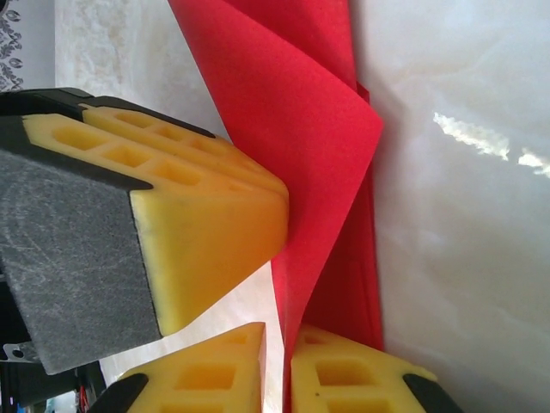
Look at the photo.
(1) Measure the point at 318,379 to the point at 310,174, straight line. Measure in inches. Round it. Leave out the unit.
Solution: 2
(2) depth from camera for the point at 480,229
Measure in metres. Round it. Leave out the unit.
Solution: 0.06
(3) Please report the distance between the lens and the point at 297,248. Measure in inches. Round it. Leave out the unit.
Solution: 3
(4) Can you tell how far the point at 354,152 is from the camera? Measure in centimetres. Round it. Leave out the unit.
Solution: 7
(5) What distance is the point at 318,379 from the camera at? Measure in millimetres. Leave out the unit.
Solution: 63
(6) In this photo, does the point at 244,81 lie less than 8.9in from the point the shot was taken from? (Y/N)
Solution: Y
